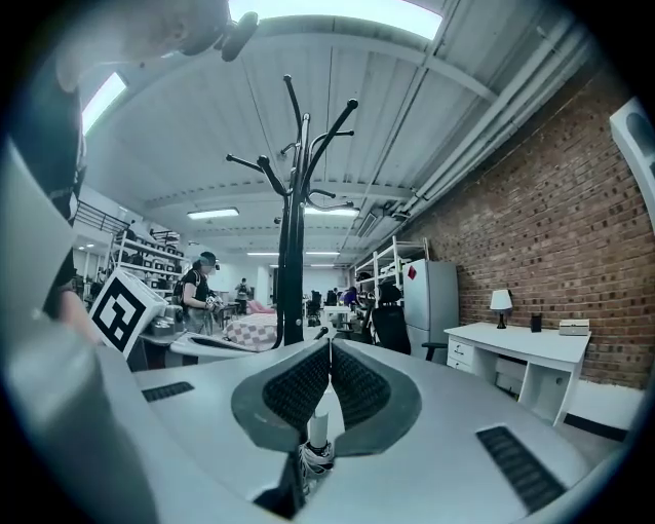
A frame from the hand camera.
Question: Tell me the distance from the camera to the coat stand seen at (294, 257). Report lengths in feet.
Answer: Around 1.0 feet.

Question: Report the point-to-point distance between the point at (373, 214) and the coat stand seen at (294, 257). Report lengths in feet.
Answer: Around 9.7 feet, point to point.

Question: Depth reading at the point at (309, 217), in feet?
Answer: Its depth is about 11.7 feet.

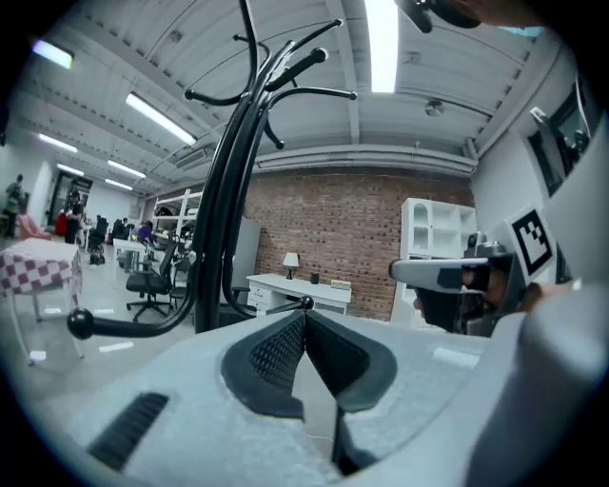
Question: Tell me the distance from the camera to the point at (207, 122). Report lengths in feet.
Answer: Around 4.8 feet.

Question: Report the point-to-point distance between the coat stand seen at (222, 210) and the point at (201, 223). Report lengths in feet.
Answer: Around 0.1 feet, point to point.

Question: Depth reading at the coat stand seen at (222, 210), in feet?
Answer: Its depth is about 0.5 feet.

